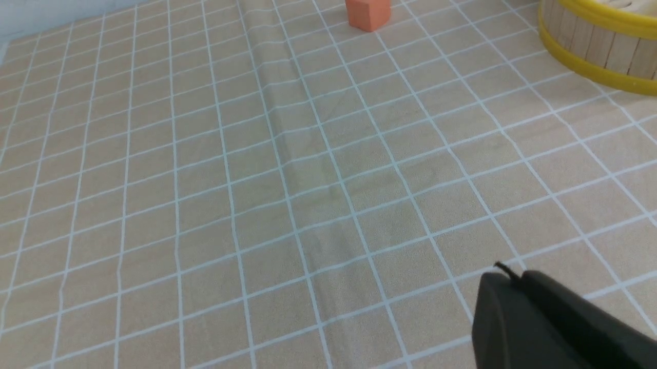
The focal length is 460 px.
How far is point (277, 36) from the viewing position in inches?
21.86

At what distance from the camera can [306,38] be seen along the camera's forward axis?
543 millimetres

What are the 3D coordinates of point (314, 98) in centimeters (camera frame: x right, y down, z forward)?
(-1.7, -9.3, 46.9)

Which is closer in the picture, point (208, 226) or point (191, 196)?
point (208, 226)

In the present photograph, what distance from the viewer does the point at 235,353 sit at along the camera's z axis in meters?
0.312

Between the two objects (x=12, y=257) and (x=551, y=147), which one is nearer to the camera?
(x=551, y=147)

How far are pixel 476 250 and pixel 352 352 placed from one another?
0.111 metres

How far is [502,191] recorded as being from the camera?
0.353 metres

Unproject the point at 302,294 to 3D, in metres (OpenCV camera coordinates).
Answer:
(-0.021, 0.075, 0.331)

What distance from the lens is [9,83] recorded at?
61.1 cm

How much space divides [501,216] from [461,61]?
19.0 cm

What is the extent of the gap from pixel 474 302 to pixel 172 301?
217 millimetres

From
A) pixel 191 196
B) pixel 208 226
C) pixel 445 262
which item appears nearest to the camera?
pixel 445 262

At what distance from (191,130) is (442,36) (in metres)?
0.281

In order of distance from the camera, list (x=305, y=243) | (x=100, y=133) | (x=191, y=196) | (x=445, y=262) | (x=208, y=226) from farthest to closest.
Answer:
(x=100, y=133)
(x=191, y=196)
(x=208, y=226)
(x=305, y=243)
(x=445, y=262)

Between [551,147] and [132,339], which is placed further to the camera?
[551,147]

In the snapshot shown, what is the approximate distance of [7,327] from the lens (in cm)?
36.1

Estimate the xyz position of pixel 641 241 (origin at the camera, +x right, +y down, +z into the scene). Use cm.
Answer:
(20.5, 3.4, 30.8)

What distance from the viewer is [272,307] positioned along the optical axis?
329 mm

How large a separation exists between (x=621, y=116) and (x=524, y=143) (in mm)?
81

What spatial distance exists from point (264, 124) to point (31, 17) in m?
0.485

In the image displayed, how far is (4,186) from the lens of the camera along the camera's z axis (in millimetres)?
474

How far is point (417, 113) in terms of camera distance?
1.398ft
